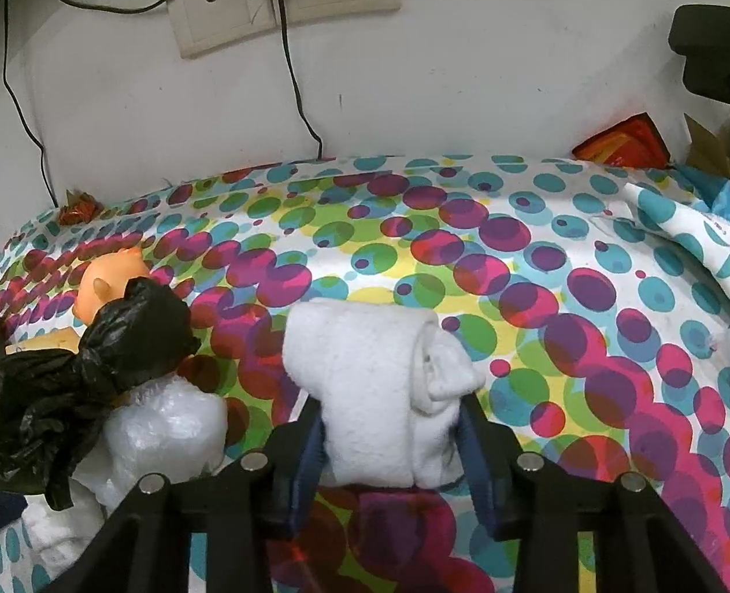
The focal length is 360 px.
Q: Is pixel (x=208, y=427) farther from the camera than pixel (x=418, y=26), or is it the other way around?
A: Pixel (x=418, y=26)
Q: Is the rolled white sock located at (x=374, y=380) farther from the camera than pixel (x=226, y=70), or is it the other way around?
A: Pixel (x=226, y=70)
Q: Is pixel (x=322, y=372) farther from the camera than pixel (x=139, y=274), or is it the other way around?
A: Pixel (x=139, y=274)
Q: Is pixel (x=515, y=154) farther from the camera than pixel (x=183, y=459), or is it the other way around?
A: Pixel (x=515, y=154)
Q: What's the length of the vector from pixel (x=322, y=372) to the rolled white sock located at (x=374, y=380)?
A: About 1.6 cm
